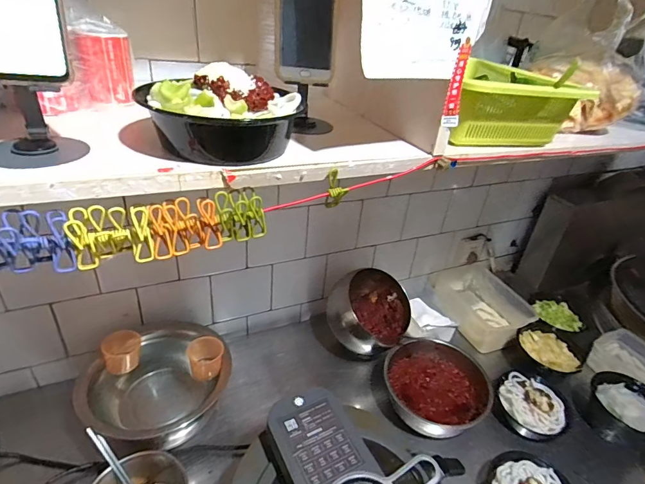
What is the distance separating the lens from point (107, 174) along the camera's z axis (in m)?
0.351

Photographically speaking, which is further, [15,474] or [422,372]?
[422,372]

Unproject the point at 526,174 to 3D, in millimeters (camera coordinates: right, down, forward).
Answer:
(706, -233, 1292)

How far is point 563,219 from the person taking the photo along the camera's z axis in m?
1.328

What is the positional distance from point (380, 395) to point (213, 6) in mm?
882

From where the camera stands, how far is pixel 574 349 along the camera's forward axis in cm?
108.5

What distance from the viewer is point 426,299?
1.259 metres

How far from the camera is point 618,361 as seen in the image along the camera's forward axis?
3.628ft

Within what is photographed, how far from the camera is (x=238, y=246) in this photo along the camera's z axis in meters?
0.940

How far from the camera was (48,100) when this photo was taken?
1.501 ft

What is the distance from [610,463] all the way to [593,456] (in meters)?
0.037

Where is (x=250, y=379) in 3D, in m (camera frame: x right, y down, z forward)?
(-0.178, 0.346, 0.988)

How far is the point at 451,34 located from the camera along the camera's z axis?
39.8 centimetres

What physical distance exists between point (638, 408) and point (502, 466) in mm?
415

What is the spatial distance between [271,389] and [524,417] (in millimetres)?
603

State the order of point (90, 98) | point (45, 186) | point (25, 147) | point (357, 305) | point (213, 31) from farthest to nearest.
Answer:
point (357, 305), point (213, 31), point (90, 98), point (25, 147), point (45, 186)

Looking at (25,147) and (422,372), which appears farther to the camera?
(422,372)

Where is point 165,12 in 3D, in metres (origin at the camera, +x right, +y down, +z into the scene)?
(-0.256, -0.377, 0.657)

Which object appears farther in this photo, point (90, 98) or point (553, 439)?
point (553, 439)

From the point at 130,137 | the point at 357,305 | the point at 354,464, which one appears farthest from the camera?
the point at 357,305

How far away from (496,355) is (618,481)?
37.2 cm

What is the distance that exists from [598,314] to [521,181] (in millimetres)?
607

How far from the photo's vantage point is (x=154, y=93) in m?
0.369
